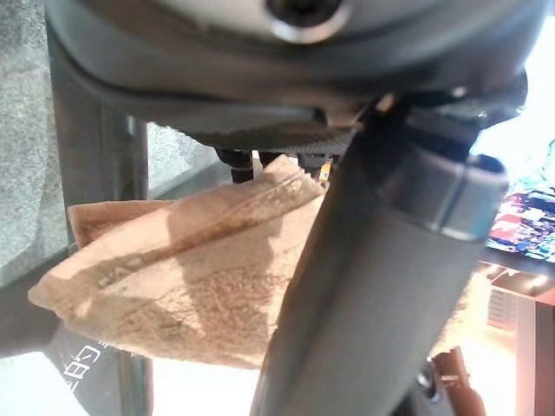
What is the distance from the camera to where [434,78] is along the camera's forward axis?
0.159 feet

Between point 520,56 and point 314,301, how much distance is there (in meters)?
0.065

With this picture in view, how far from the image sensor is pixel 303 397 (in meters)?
0.073

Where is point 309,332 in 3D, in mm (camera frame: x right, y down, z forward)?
(5, 30, 70)

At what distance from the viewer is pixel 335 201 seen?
0.066m

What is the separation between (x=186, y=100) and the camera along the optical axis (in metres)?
0.056

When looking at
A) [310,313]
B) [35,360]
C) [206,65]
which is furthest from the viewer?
[35,360]

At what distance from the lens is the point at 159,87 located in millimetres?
55

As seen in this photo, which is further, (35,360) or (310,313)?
(35,360)

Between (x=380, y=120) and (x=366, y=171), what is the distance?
11 millimetres

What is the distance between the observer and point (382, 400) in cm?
6.9

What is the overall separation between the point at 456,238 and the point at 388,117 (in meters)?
0.029

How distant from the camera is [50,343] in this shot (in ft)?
0.659

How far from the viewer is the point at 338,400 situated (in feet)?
0.232

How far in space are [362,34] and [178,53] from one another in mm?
33

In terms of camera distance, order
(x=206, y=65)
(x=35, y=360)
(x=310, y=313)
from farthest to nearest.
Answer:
(x=35, y=360) → (x=310, y=313) → (x=206, y=65)

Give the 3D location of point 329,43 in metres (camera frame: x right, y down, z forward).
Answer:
(0.007, -0.030, 0.045)

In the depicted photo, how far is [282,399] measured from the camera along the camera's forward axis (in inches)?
3.02

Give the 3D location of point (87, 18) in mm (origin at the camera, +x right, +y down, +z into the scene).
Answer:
(-35, -35, 45)

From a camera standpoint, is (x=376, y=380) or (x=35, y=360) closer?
(x=376, y=380)

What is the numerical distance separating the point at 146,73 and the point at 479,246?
0.255 ft

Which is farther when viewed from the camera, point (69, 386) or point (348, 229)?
point (69, 386)
